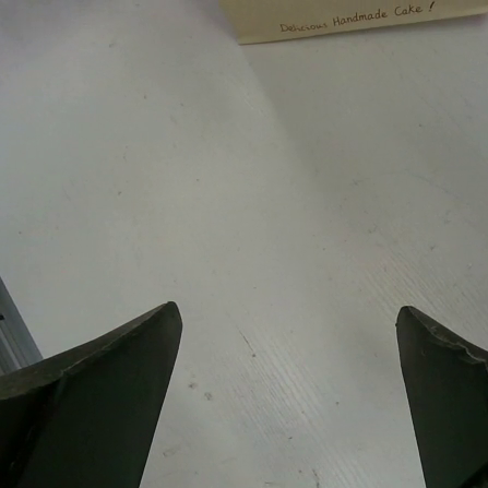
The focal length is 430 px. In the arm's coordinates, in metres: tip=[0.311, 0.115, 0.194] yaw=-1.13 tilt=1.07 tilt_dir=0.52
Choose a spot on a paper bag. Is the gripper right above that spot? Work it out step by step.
Paper bag: pixel (260, 21)
Spot straight below the gripper: (332, 332)
Gap right in the image ≈ -0.054 m
Gap up in the image ≈ 0.248 m
Image right, in the arm's axes = (cos(yaw), sin(yaw)) = (cos(-1.13), sin(-1.13)) = (0.427, -0.904)
Image up, in the arm's axes = (-sin(yaw), cos(yaw)) = (0.904, 0.427)
Move = gap right × image right + gap up × image up = -0.054 × (0.427, -0.904) + 0.248 × (0.904, 0.427) = (0.201, 0.155) m
Goal = tip + move = (0.311, 0.115) + (0.201, 0.155) = (0.512, 0.270) m
Length of the move = √(0.201² + 0.155²) = 0.254 m
Lined up (within 0.02 m)? 0.254 ≥ 0.02, so no
